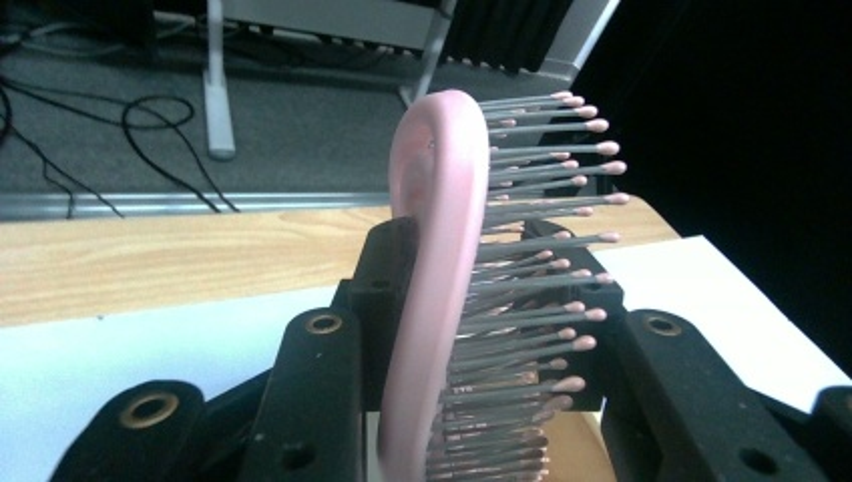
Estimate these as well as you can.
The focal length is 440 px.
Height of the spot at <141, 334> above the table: 2 cm
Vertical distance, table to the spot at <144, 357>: 2 cm
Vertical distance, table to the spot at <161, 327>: 2 cm
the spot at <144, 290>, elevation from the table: 0 cm
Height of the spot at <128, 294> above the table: 0 cm
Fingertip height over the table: 19 cm
